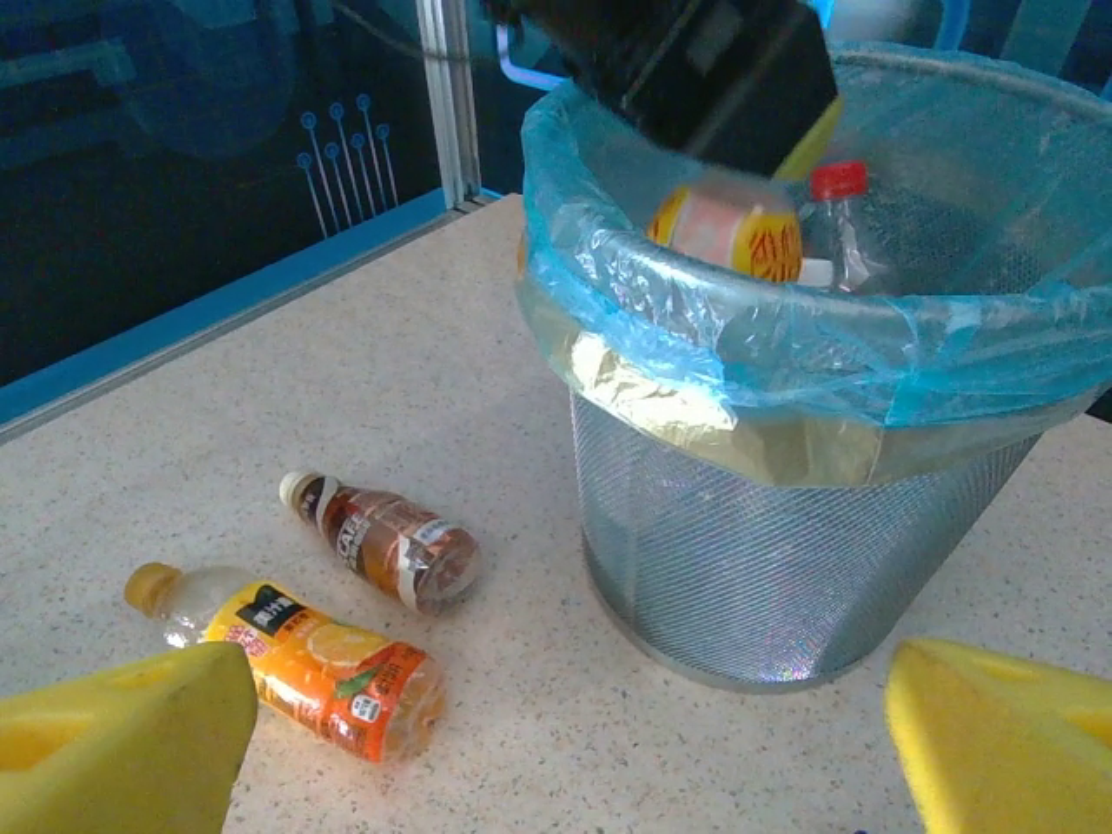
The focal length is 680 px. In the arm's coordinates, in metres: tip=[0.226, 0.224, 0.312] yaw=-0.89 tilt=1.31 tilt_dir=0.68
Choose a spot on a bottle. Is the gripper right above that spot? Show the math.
Bottle: at (360, 687)
Where the gripper would land: below the image
Offset right in the image: about -0.107 m
Offset up in the image: about 0.122 m
Image right, in the arm's axes = (cos(yaw), sin(yaw)) = (cos(-0.89), sin(-0.89)) = (0.629, -0.777)
Image up, in the arm's axes = (-sin(yaw), cos(yaw)) = (0.777, 0.629)
Move = offset right * image right + offset up * image up = -0.107 * (0.629, -0.777) + 0.122 * (0.777, 0.629) = (0.027, 0.160) m
New position = tip + move = (0.226, 0.224) + (0.027, 0.160) = (0.253, 0.384) m
Length of the move = sqrt(0.027^2 + 0.160^2) = 0.162 m
Lined up (within 0.02 m)? 0.162 >= 0.02, so no
